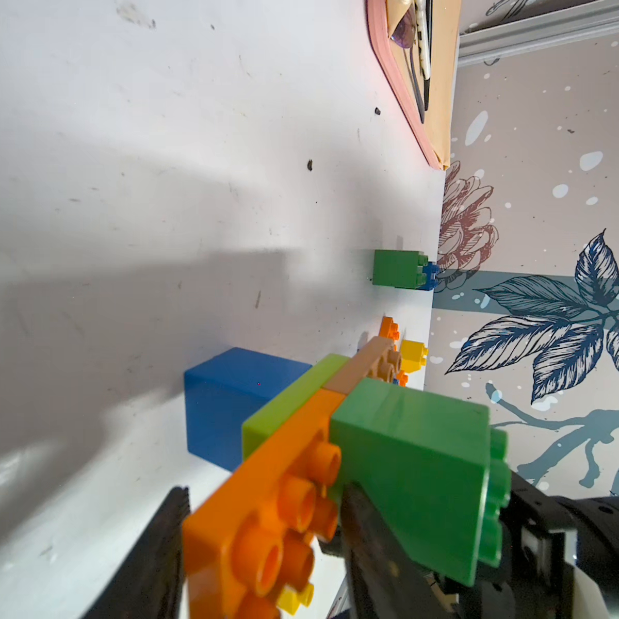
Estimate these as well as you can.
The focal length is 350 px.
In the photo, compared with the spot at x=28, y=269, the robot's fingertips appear lower.
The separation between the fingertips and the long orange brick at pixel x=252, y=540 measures 1.3 inches.
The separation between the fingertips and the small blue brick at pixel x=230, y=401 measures 1.4 inches.
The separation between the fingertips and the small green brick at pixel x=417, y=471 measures 1.6 inches.
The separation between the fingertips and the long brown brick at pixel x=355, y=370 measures 2.2 inches.
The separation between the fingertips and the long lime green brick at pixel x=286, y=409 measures 0.9 inches.
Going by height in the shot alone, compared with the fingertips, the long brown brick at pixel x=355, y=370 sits higher.
